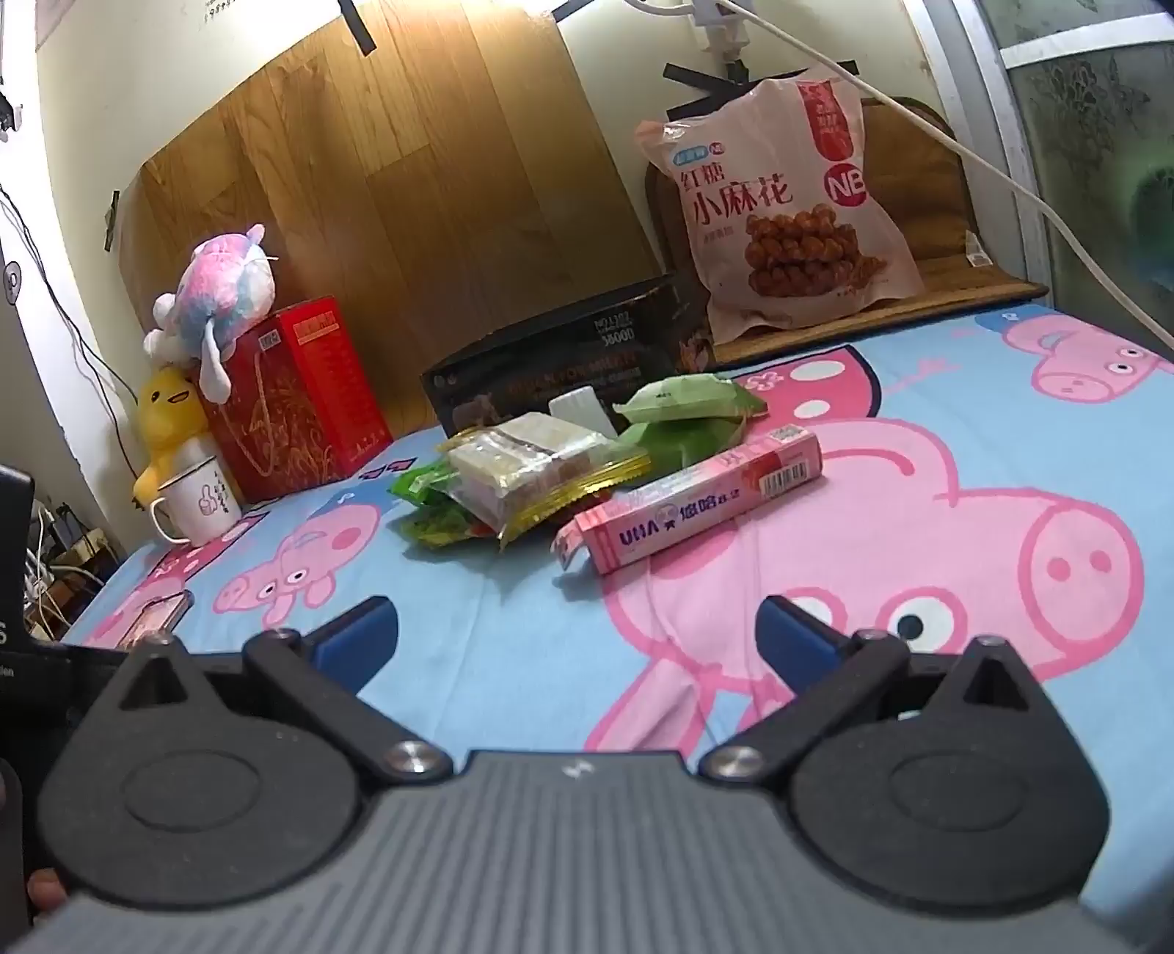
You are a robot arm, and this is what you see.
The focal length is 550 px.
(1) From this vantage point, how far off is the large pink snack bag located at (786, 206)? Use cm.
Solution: 41.7
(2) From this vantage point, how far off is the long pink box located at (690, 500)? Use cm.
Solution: 23.0
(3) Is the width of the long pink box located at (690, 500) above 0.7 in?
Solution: yes
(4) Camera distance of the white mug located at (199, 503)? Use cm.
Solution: 52.1
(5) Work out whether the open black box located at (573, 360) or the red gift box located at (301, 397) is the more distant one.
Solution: red gift box
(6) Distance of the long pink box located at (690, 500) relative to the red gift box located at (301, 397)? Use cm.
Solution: 45.9
